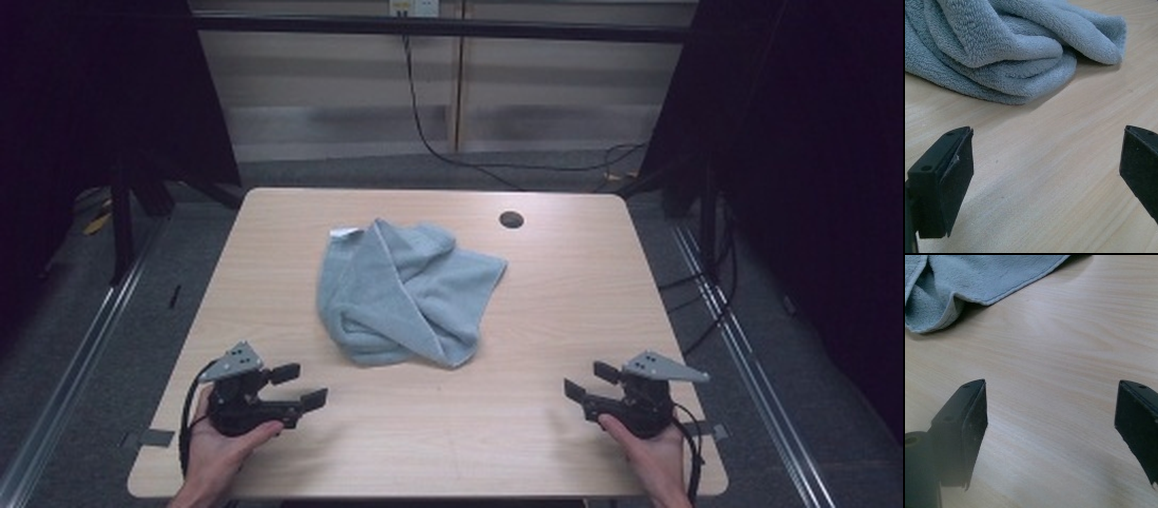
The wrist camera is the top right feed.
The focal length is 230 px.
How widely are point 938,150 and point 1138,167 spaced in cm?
7.5

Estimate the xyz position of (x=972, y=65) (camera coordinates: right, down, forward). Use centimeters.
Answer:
(-4.1, -4.2, 15.6)

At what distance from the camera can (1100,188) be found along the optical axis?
0.541 ft

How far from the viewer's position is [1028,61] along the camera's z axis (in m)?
0.18

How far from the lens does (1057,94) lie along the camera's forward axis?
0.21 metres

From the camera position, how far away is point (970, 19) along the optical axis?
13.9 cm

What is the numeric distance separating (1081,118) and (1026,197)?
3.65 inches

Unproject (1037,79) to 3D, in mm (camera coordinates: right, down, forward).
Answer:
(5, -38, 188)

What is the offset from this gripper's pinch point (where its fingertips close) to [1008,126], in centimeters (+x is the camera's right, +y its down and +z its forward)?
(-2.4, -0.7, 6.1)

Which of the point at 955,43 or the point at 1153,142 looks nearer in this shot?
the point at 1153,142

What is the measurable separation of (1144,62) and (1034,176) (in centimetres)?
25.0

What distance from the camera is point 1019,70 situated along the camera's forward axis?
179mm

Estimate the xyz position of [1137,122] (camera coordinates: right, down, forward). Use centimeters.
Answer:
(10.2, -0.4, 22.4)

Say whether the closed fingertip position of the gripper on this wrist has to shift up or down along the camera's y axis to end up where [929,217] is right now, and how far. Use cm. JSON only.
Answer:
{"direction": "down", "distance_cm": 2.0}

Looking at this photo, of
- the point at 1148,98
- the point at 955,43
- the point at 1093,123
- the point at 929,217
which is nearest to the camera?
the point at 929,217

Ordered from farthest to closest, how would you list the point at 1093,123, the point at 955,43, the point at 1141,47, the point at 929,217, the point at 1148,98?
the point at 1141,47, the point at 1148,98, the point at 1093,123, the point at 955,43, the point at 929,217

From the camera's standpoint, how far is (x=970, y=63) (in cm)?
15.4

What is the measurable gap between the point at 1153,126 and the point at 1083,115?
0.07 m

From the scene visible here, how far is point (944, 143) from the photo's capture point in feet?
0.28

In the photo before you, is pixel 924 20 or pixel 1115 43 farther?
pixel 1115 43

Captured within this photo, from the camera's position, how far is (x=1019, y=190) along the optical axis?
14.6 cm

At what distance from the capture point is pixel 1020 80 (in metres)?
0.18

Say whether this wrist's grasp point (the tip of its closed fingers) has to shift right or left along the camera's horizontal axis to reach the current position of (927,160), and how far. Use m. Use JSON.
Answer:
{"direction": "left", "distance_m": 0.040}

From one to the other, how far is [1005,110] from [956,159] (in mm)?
107

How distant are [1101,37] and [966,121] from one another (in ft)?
0.55

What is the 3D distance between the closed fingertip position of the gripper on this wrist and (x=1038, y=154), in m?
0.06
